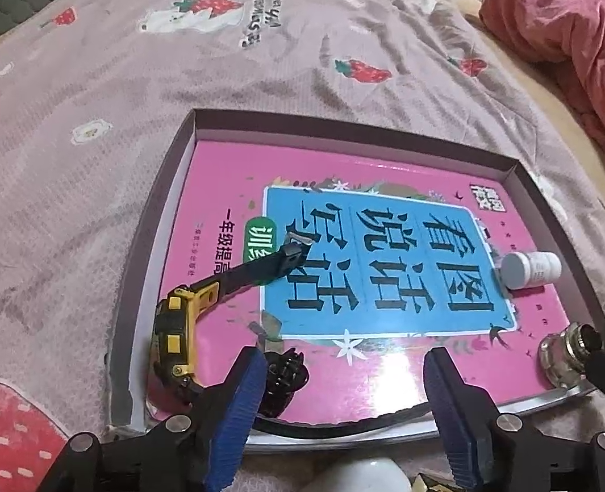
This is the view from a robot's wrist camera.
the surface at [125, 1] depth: 16 in.
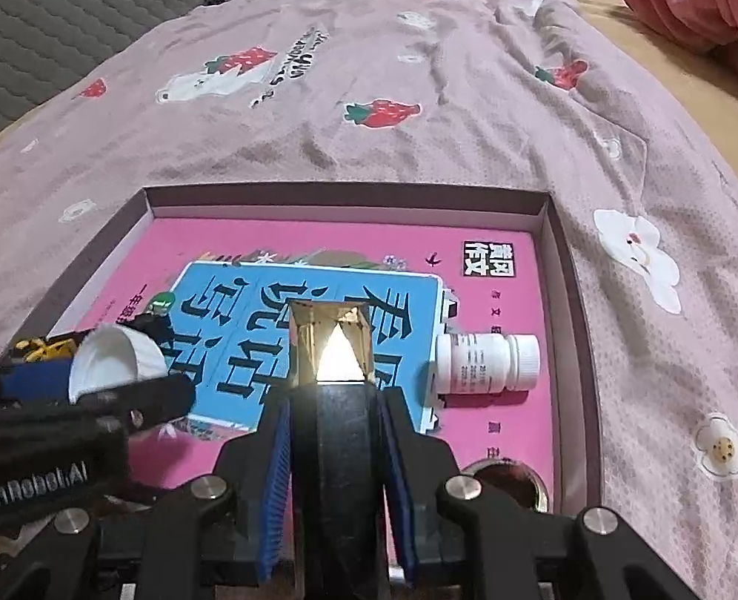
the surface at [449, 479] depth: 3 in.
